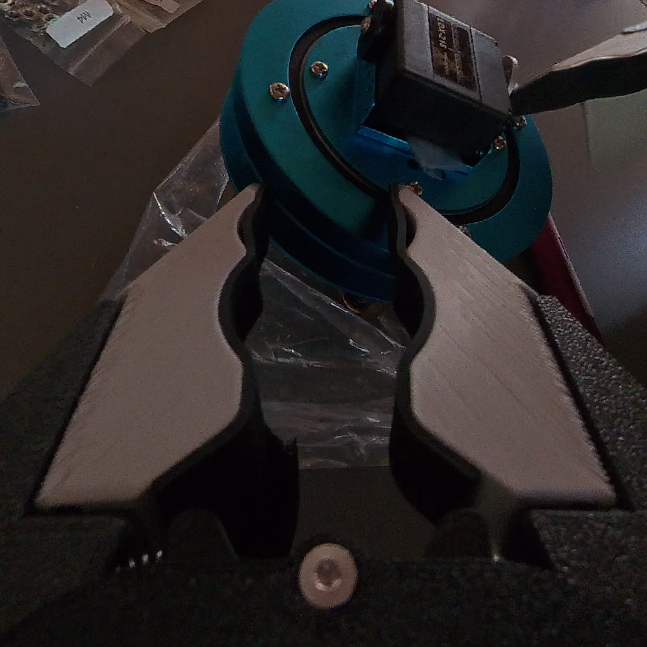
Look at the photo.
As the crow flies, the black servo at column 437, row 68 to point column 604, row 231 is 22.4 centimetres.
From the lens, the black servo at column 437, row 68 is about 14.0 centimetres away.
The Euclidean distance from point column 408, row 451 to point column 498, row 332 measures 2.6 centimetres.
Measured from the camera, the farther of point column 630, row 295 and point column 408, row 451 is point column 630, row 295.
